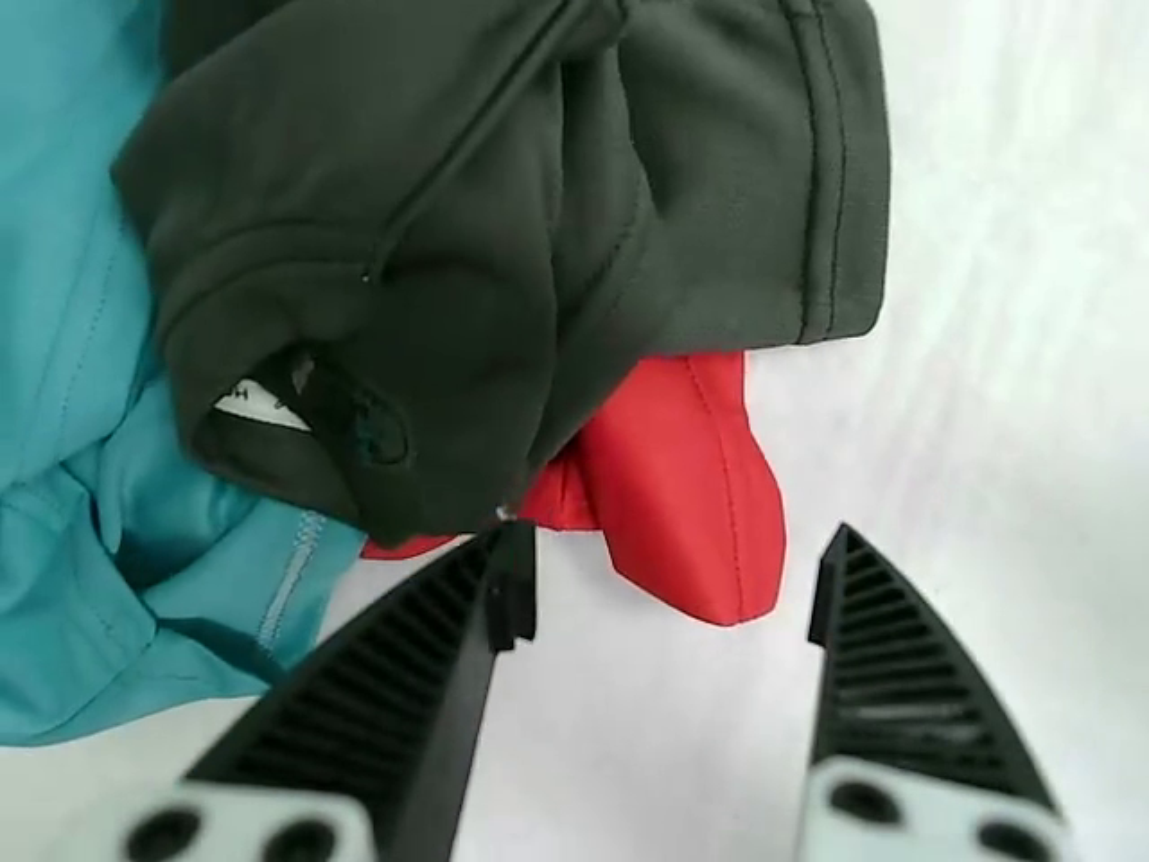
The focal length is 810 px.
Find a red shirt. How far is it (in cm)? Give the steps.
Pixel: (683, 487)
Edges: (632, 582), (744, 390)
Span in pixels = √((744 − 632)² + (582 − 390)²) = 222 px
Real span ≈ 5.6 cm
Distance from the camera = focal length × real span / span in pixels = 810 × 5.6 / 222 = 20.4 cm
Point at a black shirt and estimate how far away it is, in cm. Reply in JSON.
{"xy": [541, 234], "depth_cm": 14.9}
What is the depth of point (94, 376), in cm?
18.9
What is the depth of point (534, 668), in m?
0.23
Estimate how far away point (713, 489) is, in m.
0.19
